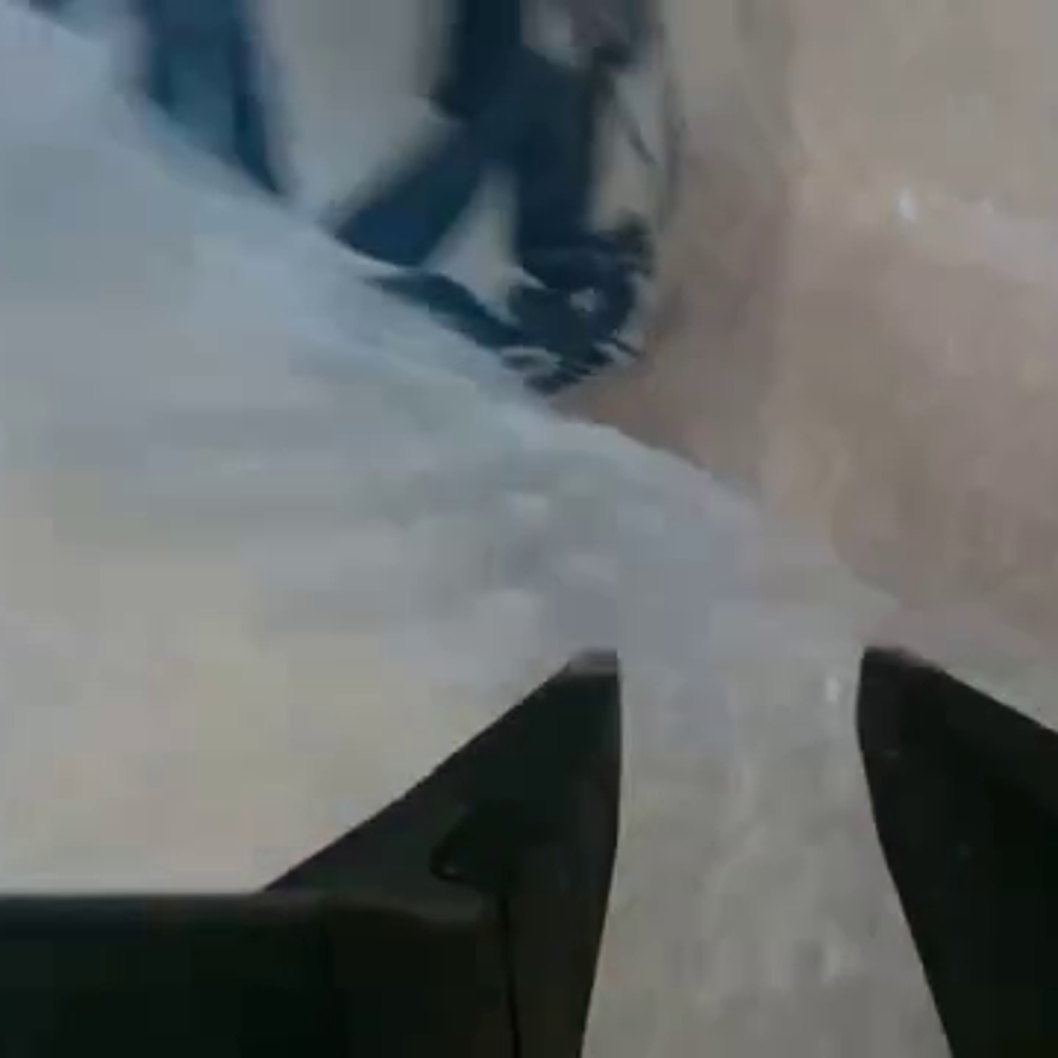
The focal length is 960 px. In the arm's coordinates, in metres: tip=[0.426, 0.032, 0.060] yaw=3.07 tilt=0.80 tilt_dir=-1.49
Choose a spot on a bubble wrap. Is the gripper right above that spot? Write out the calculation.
Bubble wrap: pixel (736, 809)
Where the gripper would land: (780, 782)
Gap right in the picture: about -0.008 m
Gap up in the picture: about -0.005 m
Picture right, in the arm's axes = (cos(yaw), sin(yaw)) = (cos(3.07), sin(3.07)) = (-0.997, 0.072)
Picture up, in the arm's axes = (-sin(yaw), cos(yaw)) = (-0.072, -0.997)
Move = gap right * picture right + gap up * picture up = -0.008 * (-0.997, 0.072) + (-0.005) * (-0.072, -0.997) = (0.008, 0.004) m
New position = tip + move = (0.426, 0.032) + (0.008, 0.004) = (0.434, 0.036) m
Distance to move = sqrt(0.008^2 + 0.004^2) = 0.009 m
Lined up (within 0.02 m)? 0.009 < 0.02, so yes
